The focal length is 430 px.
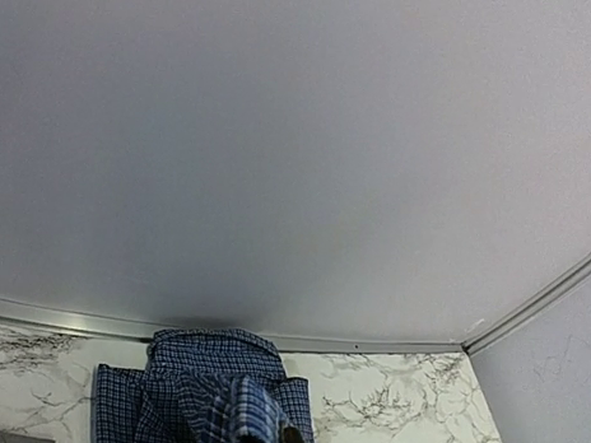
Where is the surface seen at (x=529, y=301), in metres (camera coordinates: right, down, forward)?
(0.513, 0.172, 0.837)

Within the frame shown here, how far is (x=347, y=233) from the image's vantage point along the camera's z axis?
456 millimetres

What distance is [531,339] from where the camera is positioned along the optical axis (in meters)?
0.85

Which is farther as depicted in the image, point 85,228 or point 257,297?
point 257,297

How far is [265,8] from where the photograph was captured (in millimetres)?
247

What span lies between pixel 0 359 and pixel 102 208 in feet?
0.67

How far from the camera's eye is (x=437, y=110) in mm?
350

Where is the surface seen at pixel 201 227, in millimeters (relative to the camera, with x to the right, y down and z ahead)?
(-86, 5, 389)

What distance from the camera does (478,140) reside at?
393 millimetres

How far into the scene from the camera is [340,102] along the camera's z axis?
0.32 m

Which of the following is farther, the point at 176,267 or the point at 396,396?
the point at 396,396

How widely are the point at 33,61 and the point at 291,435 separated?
26.3 cm

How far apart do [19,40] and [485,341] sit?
1006 mm

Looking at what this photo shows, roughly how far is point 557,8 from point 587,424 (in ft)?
2.64

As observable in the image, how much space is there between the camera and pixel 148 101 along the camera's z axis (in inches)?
10.85

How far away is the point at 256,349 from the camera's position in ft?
1.75

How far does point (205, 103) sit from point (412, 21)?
0.16m

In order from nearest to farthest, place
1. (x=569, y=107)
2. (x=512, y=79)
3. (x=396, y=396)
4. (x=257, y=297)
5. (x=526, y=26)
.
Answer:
1. (x=526, y=26)
2. (x=512, y=79)
3. (x=569, y=107)
4. (x=257, y=297)
5. (x=396, y=396)

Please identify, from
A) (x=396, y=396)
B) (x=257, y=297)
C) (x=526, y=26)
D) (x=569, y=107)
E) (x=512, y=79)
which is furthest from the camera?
(x=396, y=396)

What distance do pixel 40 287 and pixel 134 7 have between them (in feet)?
1.05

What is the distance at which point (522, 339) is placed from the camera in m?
0.86

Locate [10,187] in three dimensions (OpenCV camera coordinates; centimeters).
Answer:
(-22.9, -2.8, 29.3)

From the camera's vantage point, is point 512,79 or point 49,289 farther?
point 49,289
